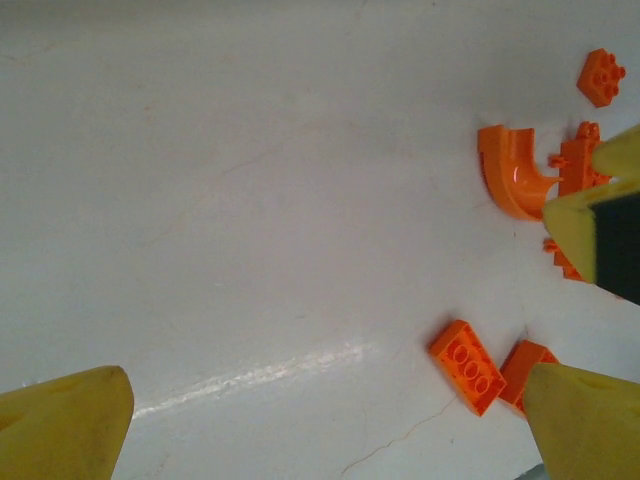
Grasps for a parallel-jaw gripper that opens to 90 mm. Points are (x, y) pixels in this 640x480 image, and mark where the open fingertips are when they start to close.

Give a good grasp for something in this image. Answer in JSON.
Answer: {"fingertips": [[436, 395], [485, 336]]}

